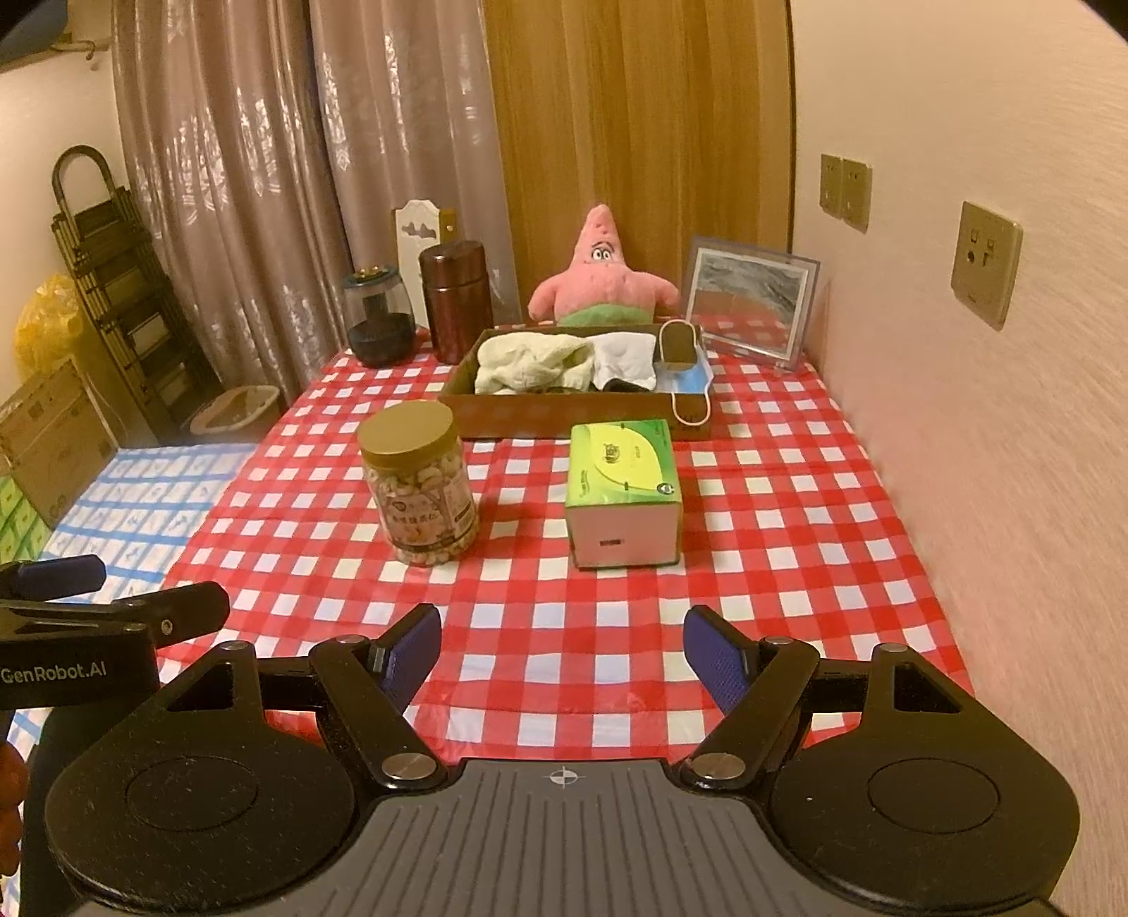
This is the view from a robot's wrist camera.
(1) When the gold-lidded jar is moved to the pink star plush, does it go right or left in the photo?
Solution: right
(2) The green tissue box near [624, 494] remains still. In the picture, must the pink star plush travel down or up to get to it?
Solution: down
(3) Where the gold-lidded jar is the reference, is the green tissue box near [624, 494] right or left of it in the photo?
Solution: right
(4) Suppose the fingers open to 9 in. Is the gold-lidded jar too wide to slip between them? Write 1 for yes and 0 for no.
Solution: 0
